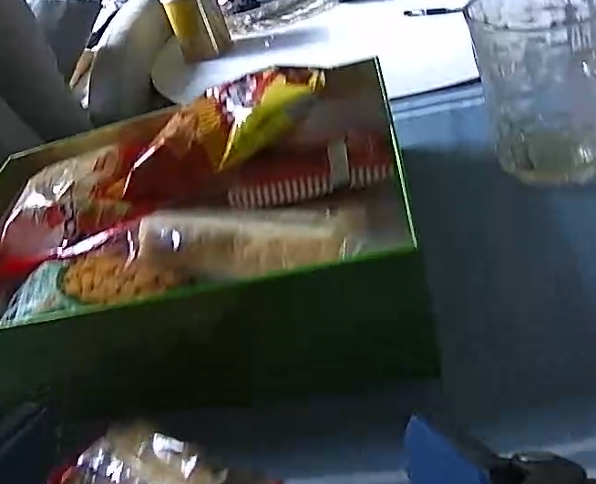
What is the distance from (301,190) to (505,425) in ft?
0.55

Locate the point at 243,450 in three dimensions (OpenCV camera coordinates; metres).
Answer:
(-0.022, 0.090, 0.281)

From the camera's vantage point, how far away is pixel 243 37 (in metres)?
1.06

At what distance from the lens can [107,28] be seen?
1.01 meters

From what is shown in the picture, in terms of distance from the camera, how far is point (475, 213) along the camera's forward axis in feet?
1.21

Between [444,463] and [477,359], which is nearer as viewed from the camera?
[444,463]

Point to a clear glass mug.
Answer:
(551,77)

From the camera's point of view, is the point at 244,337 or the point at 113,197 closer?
the point at 244,337

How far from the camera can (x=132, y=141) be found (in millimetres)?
445

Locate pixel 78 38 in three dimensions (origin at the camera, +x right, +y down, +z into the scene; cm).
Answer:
(-30.6, -29.1, 89.4)

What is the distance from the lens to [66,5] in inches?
34.57

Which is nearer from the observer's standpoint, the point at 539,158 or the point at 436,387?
the point at 436,387

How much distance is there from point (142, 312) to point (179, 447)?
0.06 m

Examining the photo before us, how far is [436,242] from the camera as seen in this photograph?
1.174 feet

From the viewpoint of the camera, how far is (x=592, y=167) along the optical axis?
356 mm

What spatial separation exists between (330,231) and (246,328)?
0.245 ft

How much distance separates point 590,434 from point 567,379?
0.03 m

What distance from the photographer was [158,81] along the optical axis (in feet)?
3.34
